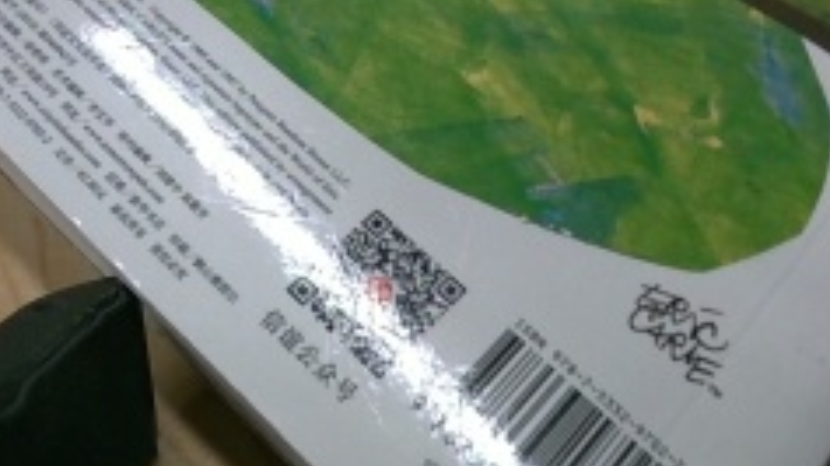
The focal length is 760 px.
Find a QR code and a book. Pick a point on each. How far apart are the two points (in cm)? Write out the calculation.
QR code: at (407, 282), depth ≈ 7.9 cm
Book: at (527, 117), depth ≈ 8.8 cm
Difference in the image plane ≈ 2.3 cm
Depth difference = 8.8 - 7.9 = 0.9 cm
Distance = √(difference in the image plane² + depth difference²) = √(2.3² + 0.9²) = 2.5 cm
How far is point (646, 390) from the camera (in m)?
0.08
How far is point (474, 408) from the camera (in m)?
0.07
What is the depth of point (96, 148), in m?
0.08
